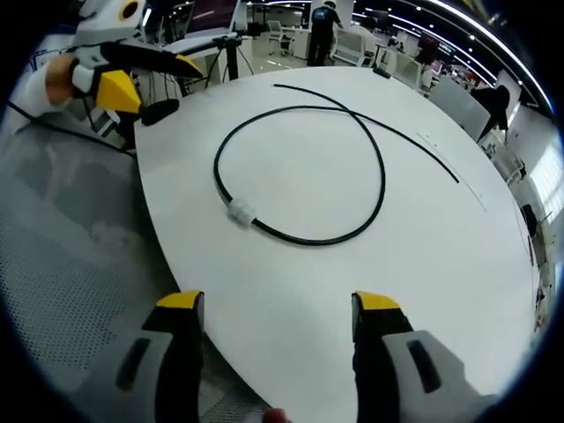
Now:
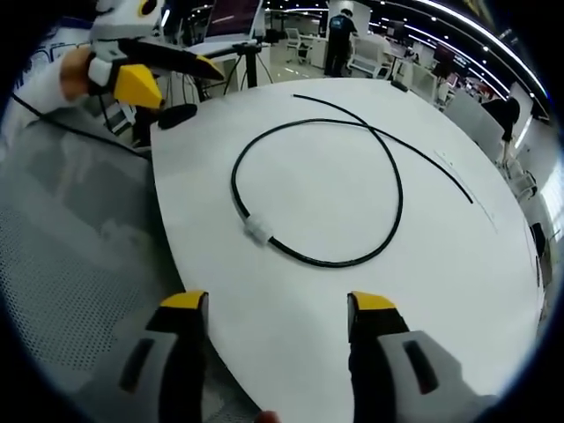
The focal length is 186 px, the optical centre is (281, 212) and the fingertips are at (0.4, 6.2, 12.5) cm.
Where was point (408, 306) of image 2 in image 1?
[396, 288]
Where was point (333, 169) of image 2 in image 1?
[314, 153]
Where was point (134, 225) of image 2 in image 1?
[123, 225]
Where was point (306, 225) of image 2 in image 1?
[288, 206]
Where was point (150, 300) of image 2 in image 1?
[144, 297]
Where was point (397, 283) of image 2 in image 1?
[384, 260]
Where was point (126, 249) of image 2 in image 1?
[117, 249]
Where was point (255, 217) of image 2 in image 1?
[237, 201]
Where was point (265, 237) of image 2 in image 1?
[248, 219]
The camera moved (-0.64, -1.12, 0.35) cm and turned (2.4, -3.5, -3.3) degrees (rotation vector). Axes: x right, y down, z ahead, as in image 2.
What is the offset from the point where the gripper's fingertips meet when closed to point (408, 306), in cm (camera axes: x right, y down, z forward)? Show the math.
Match in image 1: (396, 288)
Lens distortion: too large to triangulate
Depth ≈ 16.0 cm
Right of the camera ≈ 14.9 cm
Down from the camera ≈ 11.0 cm
Offset = (right, down, depth) - fingertips = (14.9, 11.0, 16.0) - (0.4, 6.2, 12.5) = (14.5, 4.8, 3.5) cm
Between the fingers? no
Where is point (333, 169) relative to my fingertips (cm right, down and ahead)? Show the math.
Match in image 1: (314, 153)
Lens distortion: small
Corrected for the turn = (314, 153) rotated by (-2.4, 3.5, 3.3) degrees = (329, 163)
Parallax in y = 163 - 169 = -6 px, too small to triangulate
Depth ≈ 26.8 cm
Right of the camera ≈ 7.8 cm
Down from the camera ≈ -6.5 cm
Offset = (right, down, depth) - fingertips = (7.8, -6.5, 26.8) - (0.4, 6.2, 12.5) = (7.4, -12.7, 14.3) cm
Between the fingers? no
